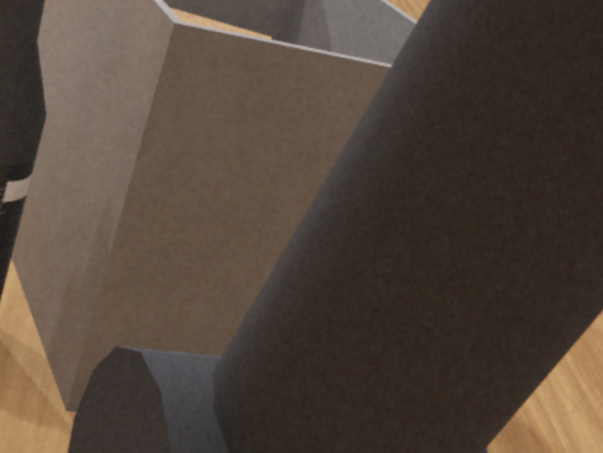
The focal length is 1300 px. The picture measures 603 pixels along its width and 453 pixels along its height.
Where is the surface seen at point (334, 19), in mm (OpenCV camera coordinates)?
(23, -143, 903)

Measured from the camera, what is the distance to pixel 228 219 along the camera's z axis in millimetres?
675

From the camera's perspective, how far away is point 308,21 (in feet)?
3.086

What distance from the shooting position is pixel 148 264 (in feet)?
2.196

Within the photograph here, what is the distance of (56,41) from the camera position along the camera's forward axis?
2.656 feet

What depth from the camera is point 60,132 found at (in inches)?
30.45

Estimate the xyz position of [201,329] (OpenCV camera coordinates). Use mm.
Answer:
(-54, 56, 699)

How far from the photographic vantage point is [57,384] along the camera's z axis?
0.711 metres

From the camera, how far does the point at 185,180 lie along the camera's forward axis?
2.152ft

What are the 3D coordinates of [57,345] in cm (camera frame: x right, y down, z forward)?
(-13.6, 6.7, 72.0)

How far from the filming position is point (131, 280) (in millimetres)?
670

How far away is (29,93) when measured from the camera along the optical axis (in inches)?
26.38
